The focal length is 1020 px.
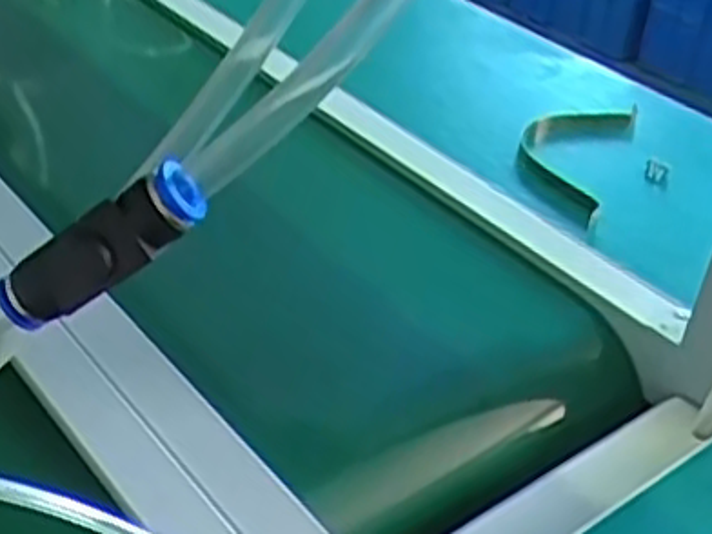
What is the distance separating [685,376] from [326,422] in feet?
1.592

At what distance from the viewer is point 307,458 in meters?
1.185

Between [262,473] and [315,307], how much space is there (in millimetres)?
460

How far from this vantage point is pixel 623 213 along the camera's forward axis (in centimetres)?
81.6

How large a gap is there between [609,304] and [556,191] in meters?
0.136

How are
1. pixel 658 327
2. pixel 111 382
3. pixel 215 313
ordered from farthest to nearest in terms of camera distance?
pixel 215 313
pixel 658 327
pixel 111 382

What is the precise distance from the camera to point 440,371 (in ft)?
3.098

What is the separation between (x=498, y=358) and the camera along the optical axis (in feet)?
2.846

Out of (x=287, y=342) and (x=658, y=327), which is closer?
(x=658, y=327)

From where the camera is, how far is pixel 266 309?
1.105m

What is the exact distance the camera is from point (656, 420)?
0.699 meters

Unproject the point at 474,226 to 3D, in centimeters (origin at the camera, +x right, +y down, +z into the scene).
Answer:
(9.7, -3.3, 83.1)

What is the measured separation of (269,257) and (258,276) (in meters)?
0.042

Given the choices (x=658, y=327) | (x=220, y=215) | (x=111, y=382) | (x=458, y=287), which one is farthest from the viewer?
(x=220, y=215)

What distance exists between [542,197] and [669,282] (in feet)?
0.438

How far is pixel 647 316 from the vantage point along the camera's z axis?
73.5cm

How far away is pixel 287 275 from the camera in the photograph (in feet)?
3.421

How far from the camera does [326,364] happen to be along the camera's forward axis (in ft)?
3.516

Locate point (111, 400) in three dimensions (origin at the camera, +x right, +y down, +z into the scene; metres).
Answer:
(-0.150, 0.082, 0.622)

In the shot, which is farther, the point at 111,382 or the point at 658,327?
the point at 658,327

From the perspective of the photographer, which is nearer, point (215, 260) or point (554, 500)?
point (554, 500)

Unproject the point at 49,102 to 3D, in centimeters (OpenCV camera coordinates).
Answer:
(-48.8, -26.2, 161.9)

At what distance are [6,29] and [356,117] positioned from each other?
84.1 centimetres
